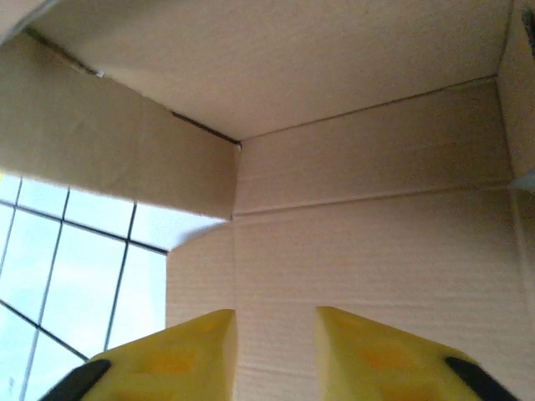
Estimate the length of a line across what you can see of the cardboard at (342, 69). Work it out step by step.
Actual size ≈ 17.0 cm
Edge pixels: (98, 69), (496, 69)
Apparent size = 496 - 98 = 398 px
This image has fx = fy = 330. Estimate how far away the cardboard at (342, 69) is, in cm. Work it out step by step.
Depth = focal length × actual size / apparent size = 330 × 17.0 / 398 = 14.1 cm
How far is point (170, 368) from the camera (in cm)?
7.2
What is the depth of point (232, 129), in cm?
19.8
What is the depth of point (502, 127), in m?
0.143
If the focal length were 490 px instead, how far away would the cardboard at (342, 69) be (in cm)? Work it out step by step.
Depth = focal length × actual size / apparent size = 490 × 17.0 / 398 = 20.9 cm
